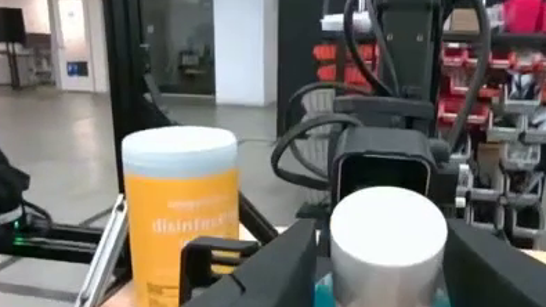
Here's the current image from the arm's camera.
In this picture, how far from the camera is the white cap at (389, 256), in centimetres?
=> 7.8 cm
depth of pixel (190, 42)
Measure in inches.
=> 214.1 in
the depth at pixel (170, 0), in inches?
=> 211.2 in
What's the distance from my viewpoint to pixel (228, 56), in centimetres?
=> 537.8 cm
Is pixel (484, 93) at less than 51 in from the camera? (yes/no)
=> no
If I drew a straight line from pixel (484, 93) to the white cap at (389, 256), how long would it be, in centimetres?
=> 210.9 cm
